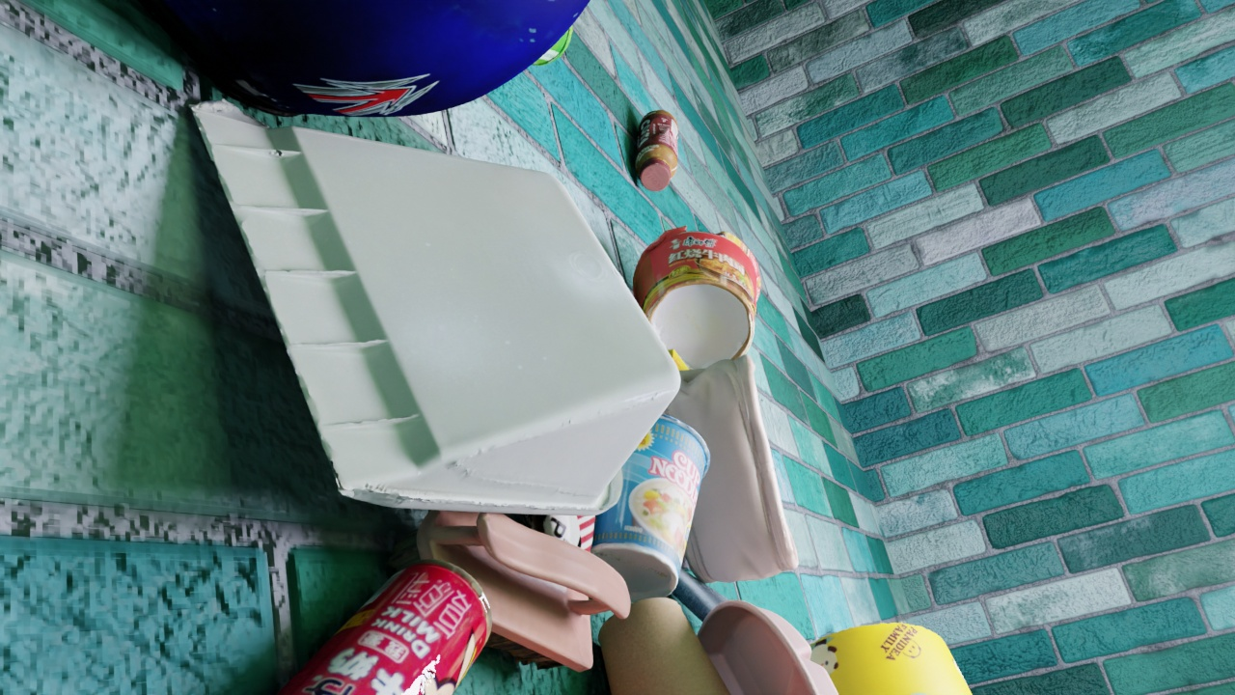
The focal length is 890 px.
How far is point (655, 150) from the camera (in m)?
1.188
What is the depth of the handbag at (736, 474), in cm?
84.3
